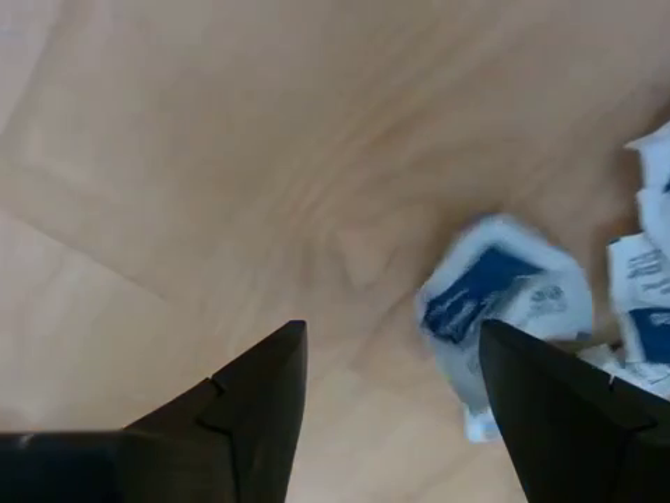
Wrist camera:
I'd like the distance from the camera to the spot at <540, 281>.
About 4.3 in.
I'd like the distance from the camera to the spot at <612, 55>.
About 3.3 in.
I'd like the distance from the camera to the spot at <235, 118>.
About 3.7 in.
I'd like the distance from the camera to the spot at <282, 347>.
About 3.5 in.
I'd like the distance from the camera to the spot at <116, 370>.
About 5.4 in.
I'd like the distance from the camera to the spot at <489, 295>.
About 4.4 in.
